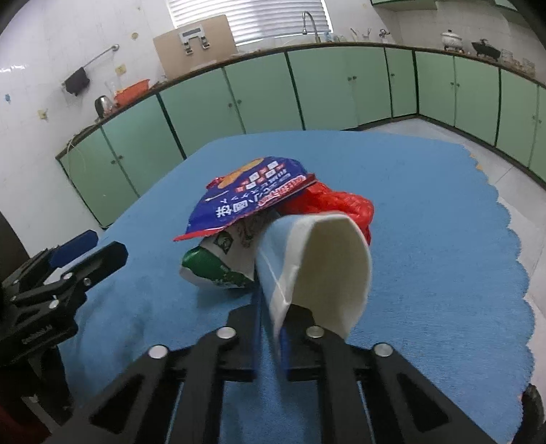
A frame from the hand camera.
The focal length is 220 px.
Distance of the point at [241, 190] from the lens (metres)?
Approximately 0.163 metres.
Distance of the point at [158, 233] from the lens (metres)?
Approximately 0.258 metres.
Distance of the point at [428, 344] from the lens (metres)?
Approximately 0.094 metres.
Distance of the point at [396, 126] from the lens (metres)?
Approximately 1.641 metres.
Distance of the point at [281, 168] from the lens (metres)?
Approximately 0.160 metres.
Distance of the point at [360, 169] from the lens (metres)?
Approximately 0.252 metres.
